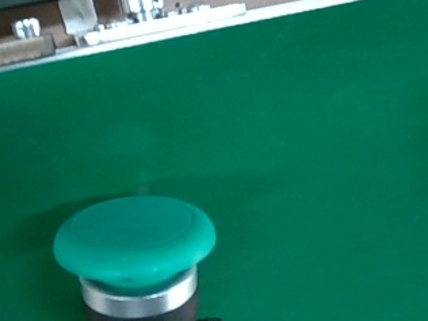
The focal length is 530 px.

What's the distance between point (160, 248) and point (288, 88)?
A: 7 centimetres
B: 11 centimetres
A

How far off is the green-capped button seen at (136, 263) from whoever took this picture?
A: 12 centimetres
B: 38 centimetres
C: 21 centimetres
A

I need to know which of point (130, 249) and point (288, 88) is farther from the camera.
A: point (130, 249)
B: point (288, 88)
B

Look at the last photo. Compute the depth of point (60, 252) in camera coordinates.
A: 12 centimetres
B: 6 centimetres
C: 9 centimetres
A

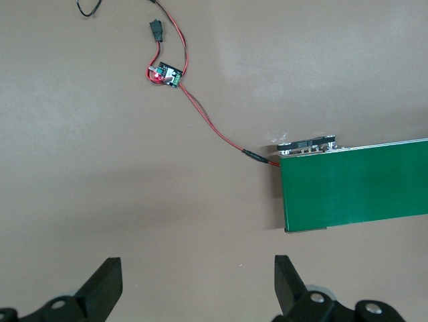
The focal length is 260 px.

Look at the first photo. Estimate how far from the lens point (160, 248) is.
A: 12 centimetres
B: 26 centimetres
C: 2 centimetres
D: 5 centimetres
A

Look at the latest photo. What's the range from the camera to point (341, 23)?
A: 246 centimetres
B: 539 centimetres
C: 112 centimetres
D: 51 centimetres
D

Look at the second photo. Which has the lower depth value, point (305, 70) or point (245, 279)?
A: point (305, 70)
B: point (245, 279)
A

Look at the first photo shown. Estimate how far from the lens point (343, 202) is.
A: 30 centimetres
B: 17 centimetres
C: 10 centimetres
B

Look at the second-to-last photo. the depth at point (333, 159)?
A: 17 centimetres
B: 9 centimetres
A

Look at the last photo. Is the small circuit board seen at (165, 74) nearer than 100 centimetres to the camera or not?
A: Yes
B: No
A

